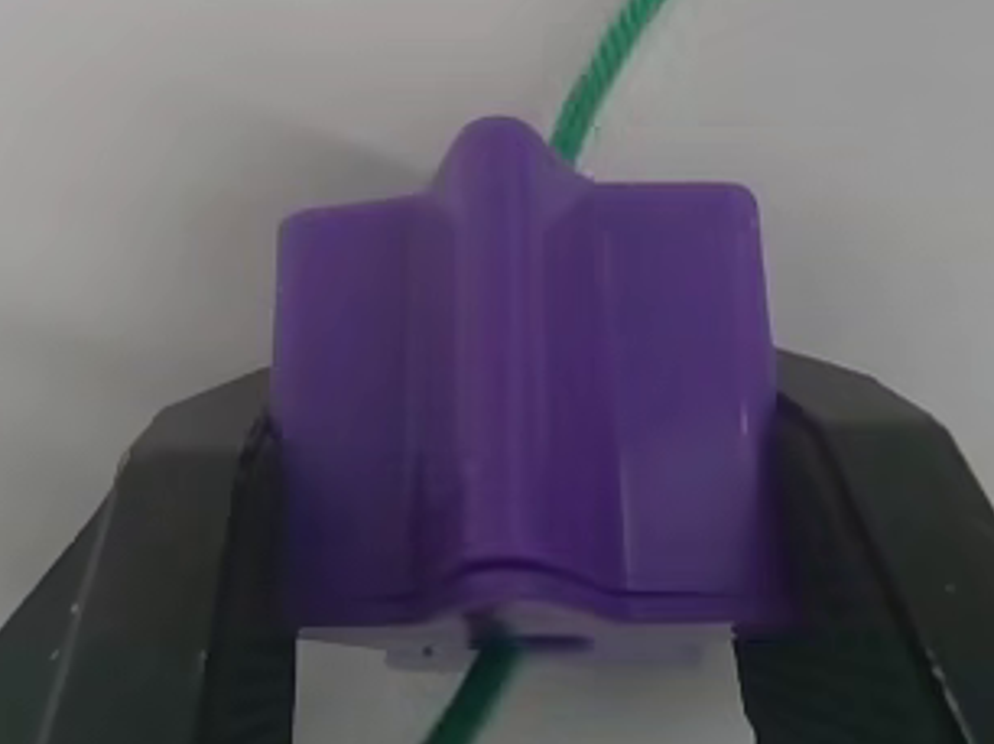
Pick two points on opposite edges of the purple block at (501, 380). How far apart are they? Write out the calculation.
Physical size ~ 3.1 cm
Opposite edges: (274, 380), (771, 380)
Apparent size = 771 - 274 = 497 px
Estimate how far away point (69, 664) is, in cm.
6.3
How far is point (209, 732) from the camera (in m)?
0.061
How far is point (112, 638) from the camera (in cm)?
6.4
